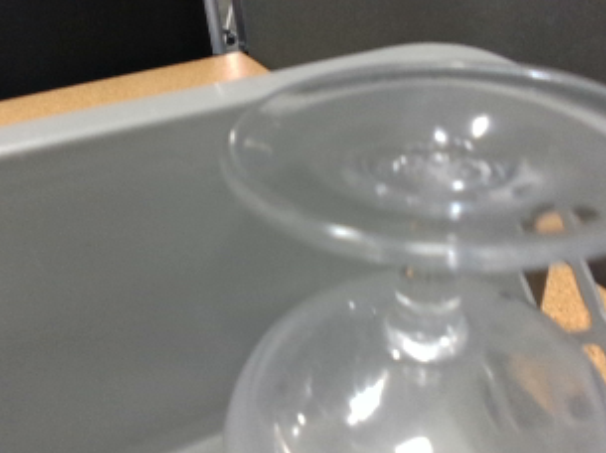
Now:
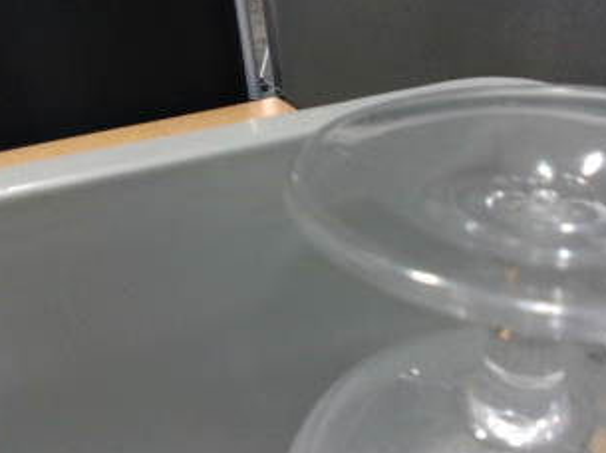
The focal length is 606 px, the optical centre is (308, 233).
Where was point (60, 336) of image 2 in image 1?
[32, 287]
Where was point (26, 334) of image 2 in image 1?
[0, 286]
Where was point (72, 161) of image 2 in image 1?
[35, 126]
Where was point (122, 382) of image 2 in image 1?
[91, 327]
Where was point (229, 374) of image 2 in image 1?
[190, 319]
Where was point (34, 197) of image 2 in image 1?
[2, 160]
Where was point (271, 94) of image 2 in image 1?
[235, 48]
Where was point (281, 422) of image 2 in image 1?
[239, 361]
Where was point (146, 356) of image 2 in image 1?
[112, 304]
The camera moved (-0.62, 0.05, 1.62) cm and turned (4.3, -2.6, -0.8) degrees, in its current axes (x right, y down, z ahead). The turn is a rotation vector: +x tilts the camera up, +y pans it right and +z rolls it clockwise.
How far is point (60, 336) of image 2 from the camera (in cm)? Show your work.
In image 1: (32, 287)
Lens distortion: small
Without the rotation = (32, 287) rotated by (-4.3, 2.6, 0.8) degrees = (61, 328)
Parallax in y = 328 - 336 = -8 px, too small to triangulate
Depth by eye ≈ 14.7 cm
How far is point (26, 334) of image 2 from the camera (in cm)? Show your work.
In image 1: (0, 286)
Lens distortion: small
Without the rotation = (0, 286) rotated by (-4.3, 2.6, 0.8) degrees = (30, 326)
Parallax in y = 326 - 334 = -8 px, too small to triangulate
Depth by eye ≈ 14.3 cm
